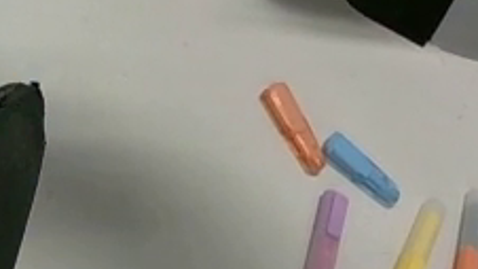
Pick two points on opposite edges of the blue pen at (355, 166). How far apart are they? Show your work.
Physical size ≈ 8.7 cm
Edges: (326, 140), (396, 202)
Size in the image = √((396 − 326)² + (202 − 140)²) = 94 px
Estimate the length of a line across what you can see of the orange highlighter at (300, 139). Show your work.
Physical size ≈ 8.4 cm
Edges: (270, 85), (318, 170)
Size in the image = √((318 − 270)² + (170 − 85)²) = 98 px
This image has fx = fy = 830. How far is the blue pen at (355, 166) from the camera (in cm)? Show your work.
Depth = focal length × physical size / size in the image = 830 × 8.7 / 94 = 76.8 cm
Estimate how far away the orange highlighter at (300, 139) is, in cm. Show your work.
Depth = focal length × physical size / size in the image = 830 × 8.4 / 98 = 71.1 cm
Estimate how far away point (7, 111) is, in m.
0.133
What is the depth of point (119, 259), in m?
0.579
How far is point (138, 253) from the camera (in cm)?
58.9
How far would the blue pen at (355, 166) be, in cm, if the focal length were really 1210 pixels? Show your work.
Depth = focal length × physical size / size in the image = 1210 × 8.7 / 94 = 112.0 cm
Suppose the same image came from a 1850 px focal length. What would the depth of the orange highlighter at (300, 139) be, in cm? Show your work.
Depth = focal length × physical size / size in the image = 1850 × 8.4 / 98 = 158.6 cm
